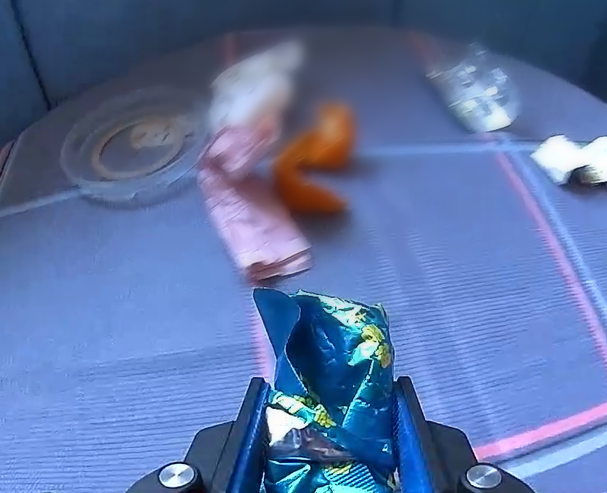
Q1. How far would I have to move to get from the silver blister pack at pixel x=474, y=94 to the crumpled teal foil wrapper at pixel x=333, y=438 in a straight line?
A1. 10.0 in

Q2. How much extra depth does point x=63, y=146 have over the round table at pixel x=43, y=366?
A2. 3.5 in

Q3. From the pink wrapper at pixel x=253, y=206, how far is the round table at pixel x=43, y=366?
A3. 4.7 in

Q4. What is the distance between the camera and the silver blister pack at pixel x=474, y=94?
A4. 10.7 in

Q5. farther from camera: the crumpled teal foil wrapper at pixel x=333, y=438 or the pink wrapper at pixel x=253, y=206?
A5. the pink wrapper

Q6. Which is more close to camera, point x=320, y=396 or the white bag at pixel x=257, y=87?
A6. point x=320, y=396

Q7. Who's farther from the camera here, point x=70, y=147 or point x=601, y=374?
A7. point x=70, y=147

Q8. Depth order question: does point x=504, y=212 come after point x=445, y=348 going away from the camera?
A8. yep

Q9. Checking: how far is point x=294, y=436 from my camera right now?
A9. 3.7 in

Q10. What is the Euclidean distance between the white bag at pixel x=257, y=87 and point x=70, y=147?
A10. 4.8 in

